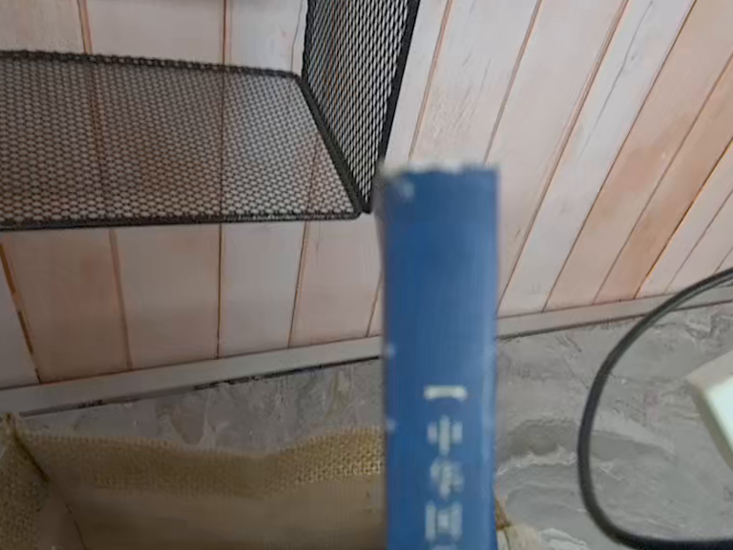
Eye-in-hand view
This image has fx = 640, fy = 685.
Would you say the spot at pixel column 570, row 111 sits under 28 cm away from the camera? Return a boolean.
False
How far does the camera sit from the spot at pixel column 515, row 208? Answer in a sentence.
The camera depth at the spot at pixel column 515, row 208 is 57.9 cm.
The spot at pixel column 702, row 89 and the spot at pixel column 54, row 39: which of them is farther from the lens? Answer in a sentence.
Measured from the camera, the farther of the spot at pixel column 702, row 89 and the spot at pixel column 54, row 39 is the spot at pixel column 702, row 89.
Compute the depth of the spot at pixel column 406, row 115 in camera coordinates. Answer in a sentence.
The camera sees the spot at pixel column 406, row 115 at a depth of 48.0 cm.
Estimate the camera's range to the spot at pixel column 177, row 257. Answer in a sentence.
Judging by eye, the spot at pixel column 177, row 257 is 48.6 cm from the camera.
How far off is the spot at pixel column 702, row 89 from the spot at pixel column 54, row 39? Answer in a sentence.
The distance of the spot at pixel column 54, row 39 from the spot at pixel column 702, row 89 is about 48.9 cm.
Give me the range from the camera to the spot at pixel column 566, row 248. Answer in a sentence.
The camera sees the spot at pixel column 566, row 248 at a depth of 63.5 cm.
